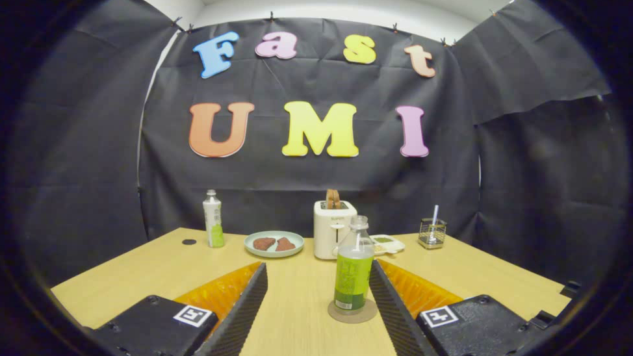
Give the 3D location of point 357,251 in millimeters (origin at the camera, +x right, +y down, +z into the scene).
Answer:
(62, 129, 297)

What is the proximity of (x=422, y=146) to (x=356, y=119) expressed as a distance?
1.179ft

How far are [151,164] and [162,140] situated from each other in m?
0.140

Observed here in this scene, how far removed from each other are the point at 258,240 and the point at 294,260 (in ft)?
0.563

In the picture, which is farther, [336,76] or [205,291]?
[336,76]

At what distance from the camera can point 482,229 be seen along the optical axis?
2.828 feet

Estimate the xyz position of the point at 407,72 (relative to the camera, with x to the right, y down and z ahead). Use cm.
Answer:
(48.5, -66.2, 91.8)

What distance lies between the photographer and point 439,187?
923 millimetres

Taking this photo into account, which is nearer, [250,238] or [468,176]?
[250,238]

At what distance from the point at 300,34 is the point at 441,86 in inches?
33.65

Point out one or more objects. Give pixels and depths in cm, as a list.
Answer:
- coaster (354,317): 27.4 cm
- bottle (353,268): 28.8 cm

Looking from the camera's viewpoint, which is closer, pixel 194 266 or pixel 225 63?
pixel 194 266

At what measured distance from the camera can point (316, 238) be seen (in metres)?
0.569

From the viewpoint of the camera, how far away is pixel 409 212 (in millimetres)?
904

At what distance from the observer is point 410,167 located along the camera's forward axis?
90.8cm

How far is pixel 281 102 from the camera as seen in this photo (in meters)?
0.850

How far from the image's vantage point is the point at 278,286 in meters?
0.395

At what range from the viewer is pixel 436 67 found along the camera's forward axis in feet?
3.101
